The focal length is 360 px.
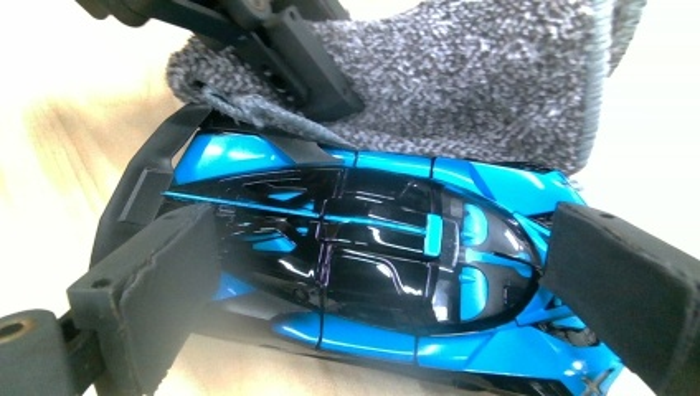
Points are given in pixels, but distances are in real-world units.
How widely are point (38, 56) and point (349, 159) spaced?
179mm

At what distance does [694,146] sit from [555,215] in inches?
4.46

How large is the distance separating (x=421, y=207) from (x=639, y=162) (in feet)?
0.348

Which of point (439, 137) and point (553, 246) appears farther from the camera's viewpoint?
point (439, 137)

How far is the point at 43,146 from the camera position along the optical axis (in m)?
0.152

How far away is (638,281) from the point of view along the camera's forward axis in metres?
0.061

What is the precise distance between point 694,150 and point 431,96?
11.7cm

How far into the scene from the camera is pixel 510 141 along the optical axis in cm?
11.1

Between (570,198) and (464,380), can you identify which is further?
(570,198)

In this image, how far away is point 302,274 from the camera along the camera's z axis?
0.092 m

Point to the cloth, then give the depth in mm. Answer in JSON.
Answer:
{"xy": [461, 91], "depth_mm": 106}

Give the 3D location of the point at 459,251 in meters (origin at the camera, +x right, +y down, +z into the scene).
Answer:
(0.030, 0.015, 0.097)

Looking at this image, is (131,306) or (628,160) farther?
(628,160)

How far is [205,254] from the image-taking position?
0.076 m

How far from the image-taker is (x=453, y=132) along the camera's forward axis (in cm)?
11.5

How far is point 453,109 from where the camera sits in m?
0.110

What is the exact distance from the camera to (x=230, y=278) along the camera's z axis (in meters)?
0.096

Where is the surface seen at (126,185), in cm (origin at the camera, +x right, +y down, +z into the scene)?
(-6.5, -0.3, 10.4)
